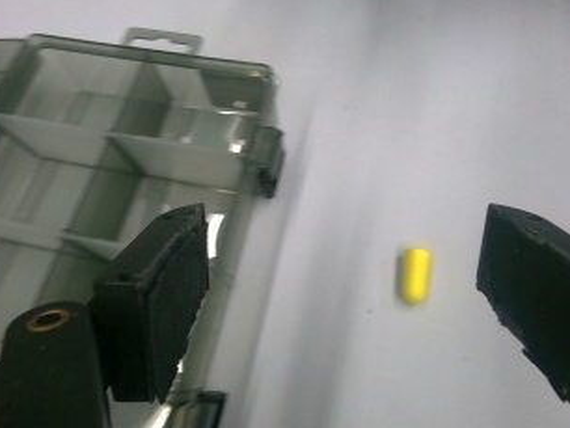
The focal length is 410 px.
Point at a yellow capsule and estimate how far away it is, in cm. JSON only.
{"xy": [416, 276], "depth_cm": 18.4}
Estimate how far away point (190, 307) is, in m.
0.09
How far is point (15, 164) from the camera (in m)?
0.22
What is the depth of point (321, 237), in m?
0.20
